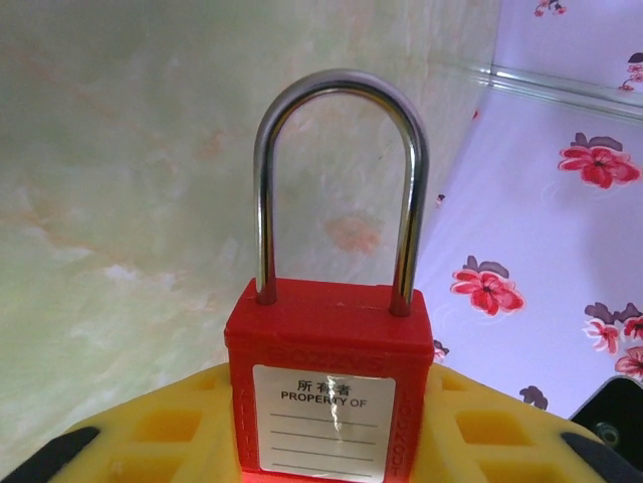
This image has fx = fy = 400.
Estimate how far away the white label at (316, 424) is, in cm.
7.8
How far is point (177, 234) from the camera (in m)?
0.154
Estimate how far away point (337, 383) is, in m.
0.074
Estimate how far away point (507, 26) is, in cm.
60.5
